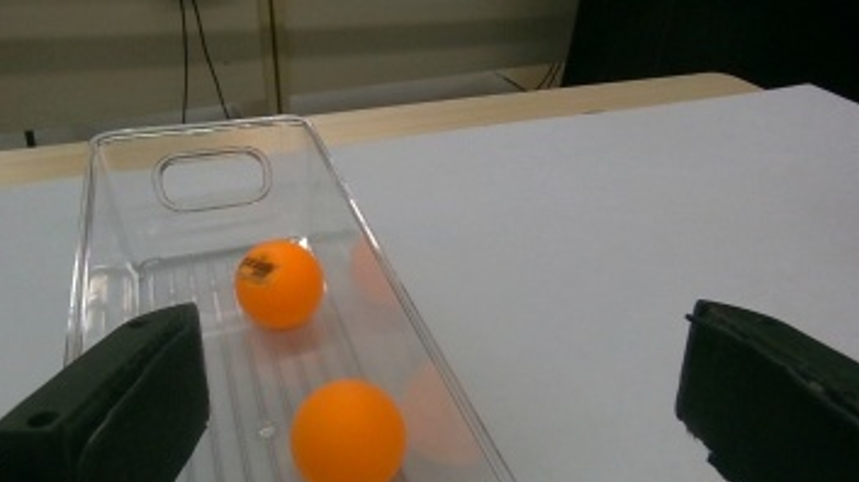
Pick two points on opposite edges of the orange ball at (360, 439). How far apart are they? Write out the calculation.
Physical size ≈ 3.9 cm
Endpoints: (290, 439), (405, 439)
Apparent size = 405 - 290 = 115 px
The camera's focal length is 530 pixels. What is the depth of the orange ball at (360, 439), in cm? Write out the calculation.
Distance = focal length · physical size / apparent size = 530 · 3.9 / 115 = 18.0 cm
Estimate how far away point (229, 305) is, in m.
0.267
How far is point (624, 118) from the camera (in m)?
0.466
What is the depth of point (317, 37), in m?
1.416
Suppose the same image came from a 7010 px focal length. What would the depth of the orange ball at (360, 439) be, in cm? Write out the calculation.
Distance = focal length · physical size / apparent size = 7010 · 3.9 / 115 = 237.7 cm
